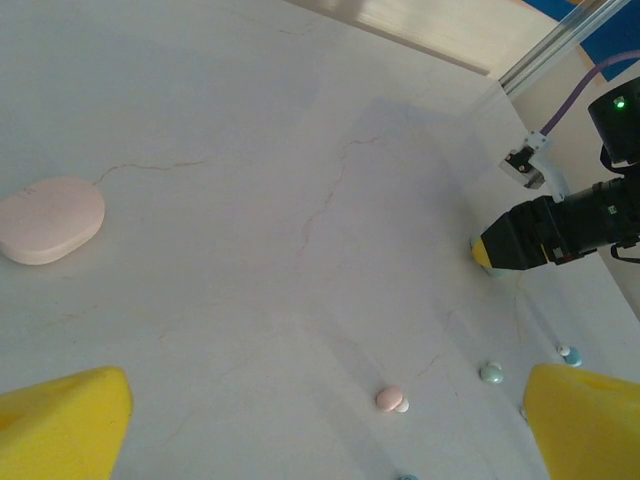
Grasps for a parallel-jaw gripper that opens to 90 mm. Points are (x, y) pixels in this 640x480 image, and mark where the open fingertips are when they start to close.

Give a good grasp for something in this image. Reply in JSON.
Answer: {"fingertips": [[387, 374], [394, 425]]}

